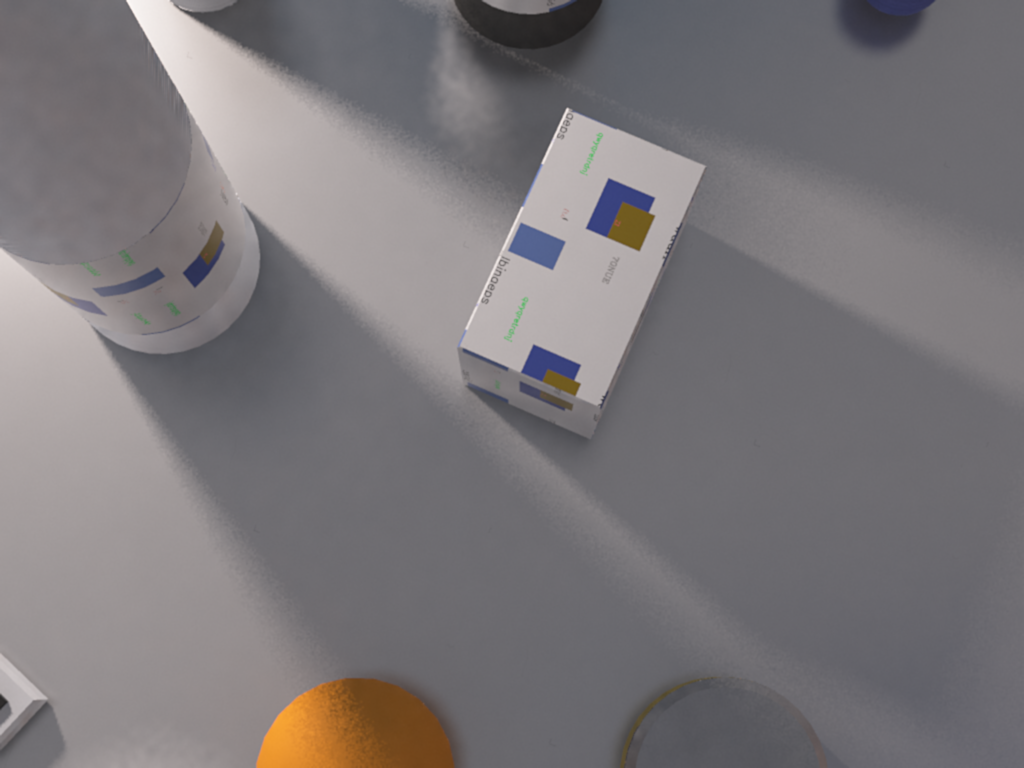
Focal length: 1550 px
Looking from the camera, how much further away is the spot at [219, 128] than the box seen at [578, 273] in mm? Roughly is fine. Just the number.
95
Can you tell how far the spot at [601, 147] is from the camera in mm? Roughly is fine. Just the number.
640
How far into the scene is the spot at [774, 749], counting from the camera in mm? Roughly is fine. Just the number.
638
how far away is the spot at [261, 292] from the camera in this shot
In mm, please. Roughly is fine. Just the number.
711
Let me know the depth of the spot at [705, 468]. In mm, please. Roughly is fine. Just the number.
696
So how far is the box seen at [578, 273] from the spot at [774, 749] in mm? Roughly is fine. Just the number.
212
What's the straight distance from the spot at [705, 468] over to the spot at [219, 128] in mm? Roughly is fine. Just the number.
276
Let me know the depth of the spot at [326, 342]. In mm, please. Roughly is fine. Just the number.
707
